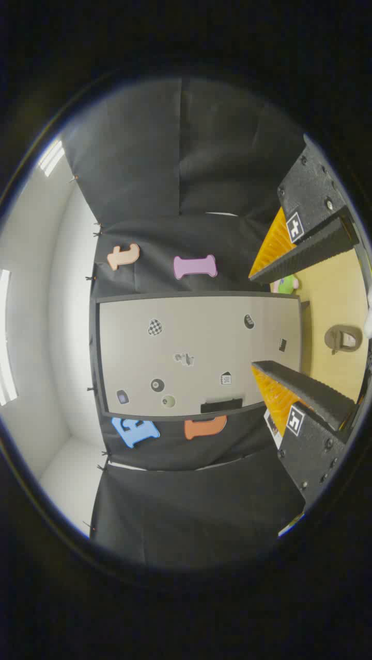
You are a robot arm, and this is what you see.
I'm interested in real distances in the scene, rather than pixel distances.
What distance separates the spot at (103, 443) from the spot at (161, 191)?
about 1.860 m
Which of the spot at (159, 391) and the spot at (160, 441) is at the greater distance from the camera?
the spot at (160, 441)
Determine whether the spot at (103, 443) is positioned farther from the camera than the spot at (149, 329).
yes
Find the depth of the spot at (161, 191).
about 0.753 m
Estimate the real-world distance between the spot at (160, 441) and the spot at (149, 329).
about 0.925 m
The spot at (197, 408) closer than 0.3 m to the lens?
no
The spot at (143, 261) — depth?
about 0.964 m
